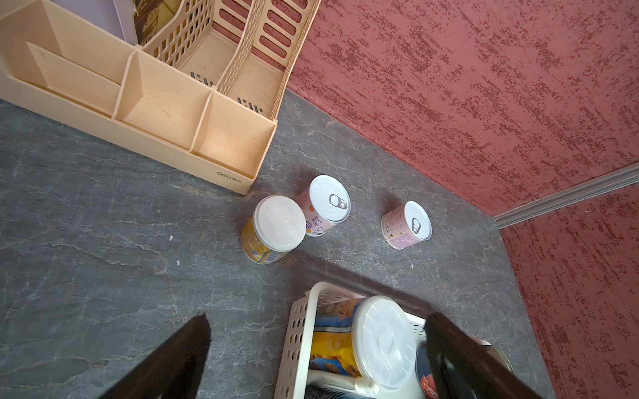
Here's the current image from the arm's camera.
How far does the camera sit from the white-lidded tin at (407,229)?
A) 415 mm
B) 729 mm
A
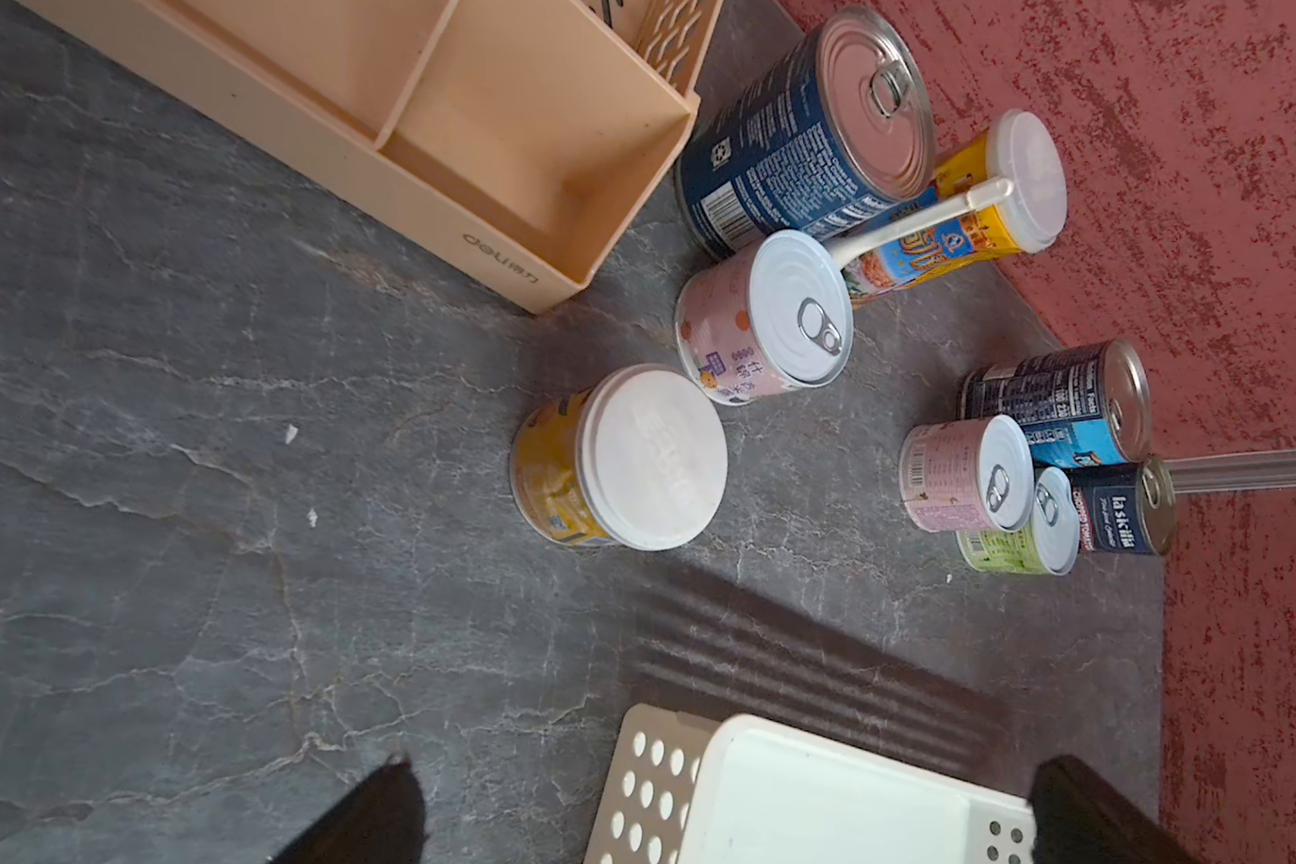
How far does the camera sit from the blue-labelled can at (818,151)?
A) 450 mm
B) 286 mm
B
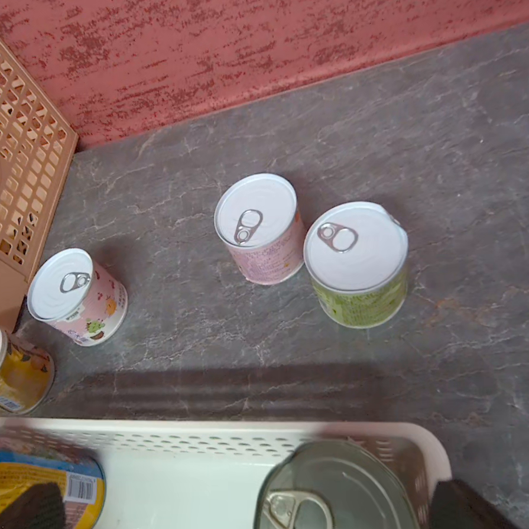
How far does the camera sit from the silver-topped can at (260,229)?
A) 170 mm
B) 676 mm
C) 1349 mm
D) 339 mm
D
